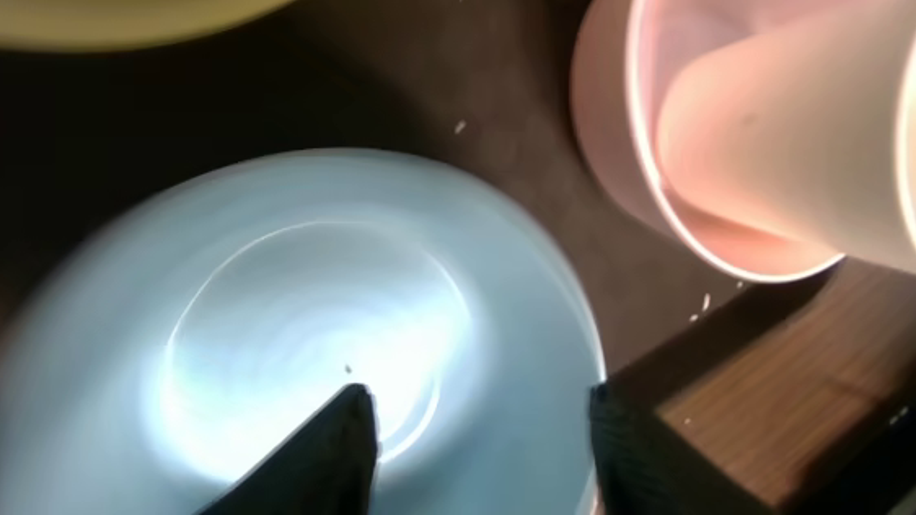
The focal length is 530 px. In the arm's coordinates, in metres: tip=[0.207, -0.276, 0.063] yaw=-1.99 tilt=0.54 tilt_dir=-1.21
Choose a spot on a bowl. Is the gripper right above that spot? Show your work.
Bowl: pixel (326, 269)
Going straight down, the gripper lands at: (387, 322)
Error right in the picture: about -0.017 m
Error up in the picture: about 0.016 m
Picture right, in the arm's axes = (cos(yaw), sin(yaw)) = (cos(-1.99), sin(-1.99)) = (-0.407, -0.913)
Picture up, in the arm's axes = (-sin(yaw), cos(yaw)) = (0.913, -0.407)
Move = error right * picture right + error up * picture up = -0.017 * (-0.407, -0.913) + 0.016 * (0.913, -0.407) = (0.022, 0.009) m
New position = tip + move = (0.207, -0.276) + (0.022, 0.009) = (0.229, -0.267) m
Distance to move = sqrt(0.022^2 + 0.009^2) = 0.024 m
Lined up (within 0.02 m)? 0.024 >= 0.02, so no
